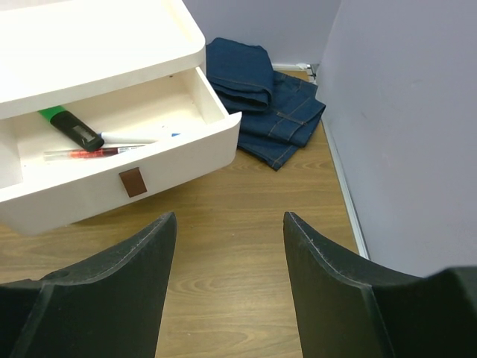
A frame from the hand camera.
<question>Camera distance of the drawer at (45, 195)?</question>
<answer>26.8 cm</answer>
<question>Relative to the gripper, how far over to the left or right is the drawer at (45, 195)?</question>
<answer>left: 17.3 cm</answer>
